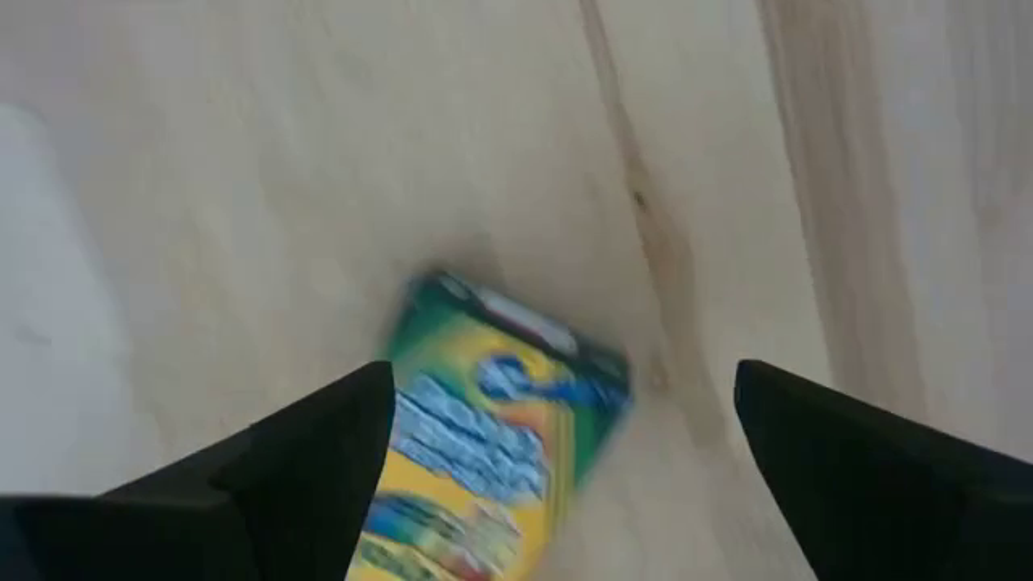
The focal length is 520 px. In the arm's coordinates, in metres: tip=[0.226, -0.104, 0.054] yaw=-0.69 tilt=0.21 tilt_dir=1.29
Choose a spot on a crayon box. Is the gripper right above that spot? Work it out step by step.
Crayon box: pixel (483, 436)
Where the gripper would land: (569, 336)
Error right in the picture: about -0.026 m
Error up in the picture: about -0.030 m
Picture right, in the arm's axes = (cos(yaw), sin(yaw)) = (cos(-0.69), sin(-0.69)) = (0.771, -0.637)
Picture up, in the arm's axes = (-sin(yaw), cos(yaw)) = (0.637, 0.771)
Move = error right * picture right + error up * picture up = -0.026 * (0.771, -0.637) + (-0.030) * (0.637, 0.771) = (-0.039, -0.007) m
Goal = tip + move = (0.226, -0.104) + (-0.039, -0.007) = (0.187, -0.111) m
Distance to move = sqrt((-0.039)^2 + (-0.007)^2) = 0.040 m
Lined up (within 0.02 m)? 0.040 >= 0.02, so no
